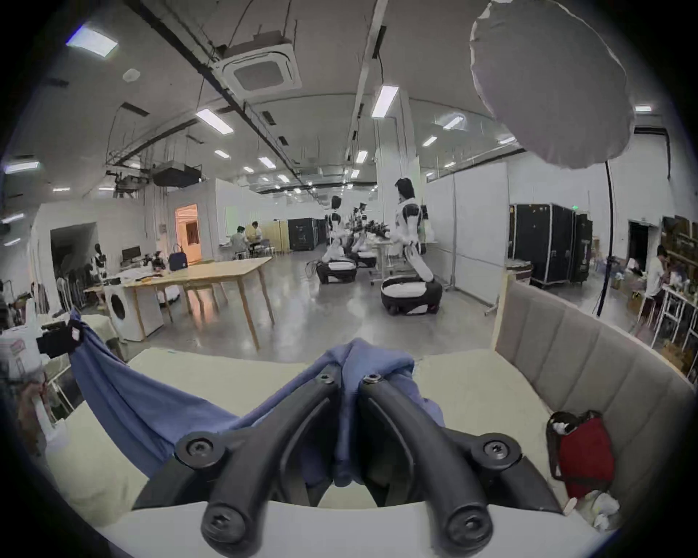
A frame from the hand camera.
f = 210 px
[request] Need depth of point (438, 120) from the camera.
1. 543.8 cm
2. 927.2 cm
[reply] 1.
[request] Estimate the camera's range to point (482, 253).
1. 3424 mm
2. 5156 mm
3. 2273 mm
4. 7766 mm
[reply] 3.
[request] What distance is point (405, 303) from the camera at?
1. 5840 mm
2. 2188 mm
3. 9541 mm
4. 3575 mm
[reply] 2.
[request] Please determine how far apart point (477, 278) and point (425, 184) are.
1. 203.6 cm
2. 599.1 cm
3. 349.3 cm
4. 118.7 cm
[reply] 1.
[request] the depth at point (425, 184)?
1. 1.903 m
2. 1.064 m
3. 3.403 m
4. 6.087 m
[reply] 3.
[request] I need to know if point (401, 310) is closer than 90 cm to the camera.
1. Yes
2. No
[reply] 2.
